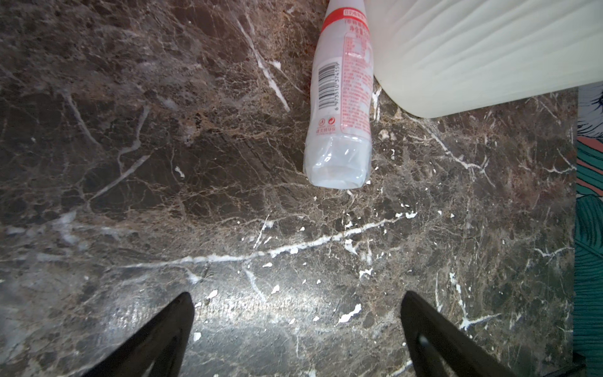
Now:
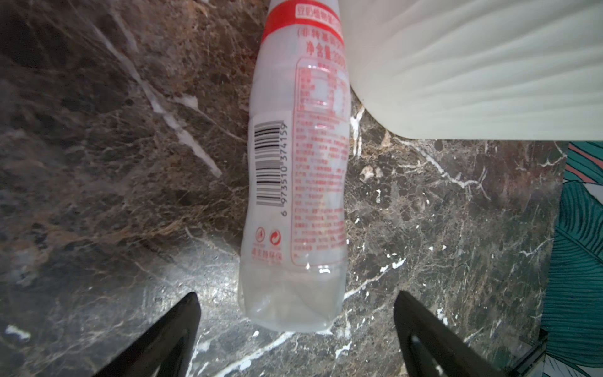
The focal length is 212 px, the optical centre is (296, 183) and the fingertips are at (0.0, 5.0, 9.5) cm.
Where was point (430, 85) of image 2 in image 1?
[422, 59]
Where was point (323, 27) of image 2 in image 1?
[359, 20]
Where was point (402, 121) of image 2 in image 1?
[408, 93]
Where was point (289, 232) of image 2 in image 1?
[339, 117]
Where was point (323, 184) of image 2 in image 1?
[359, 96]
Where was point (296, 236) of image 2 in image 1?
[344, 119]
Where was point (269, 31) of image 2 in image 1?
[328, 23]
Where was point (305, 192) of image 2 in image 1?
[348, 98]
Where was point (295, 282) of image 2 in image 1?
[343, 143]
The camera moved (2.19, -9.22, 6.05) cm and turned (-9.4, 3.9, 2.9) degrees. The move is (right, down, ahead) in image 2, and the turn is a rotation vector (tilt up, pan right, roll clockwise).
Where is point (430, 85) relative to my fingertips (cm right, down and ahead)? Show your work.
Same point in image 1: (422, 59)
Lens distortion: small, but non-square pixels can throw off triangulation
Estimated depth ≈ 12.2 cm
Right of the camera ≈ 7.7 cm
Down from the camera ≈ -5.2 cm
Offset = (right, down, depth) − fingertips = (7.7, -5.2, 12.2) − (0.0, 5.0, 9.5) = (7.7, -10.2, 2.7) cm
Between the fingers? no
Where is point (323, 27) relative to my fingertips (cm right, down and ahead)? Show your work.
Same point in image 1: (359, 20)
Lens distortion: small, but non-square pixels can throw off triangulation
Estimated depth ≈ 10.0 cm
Right of the camera ≈ 1.3 cm
Down from the camera ≈ -6.9 cm
Offset = (right, down, depth) − fingertips = (1.3, -6.9, 10.0) − (0.0, 5.0, 9.5) = (1.3, -11.9, 0.5) cm
Between the fingers? no
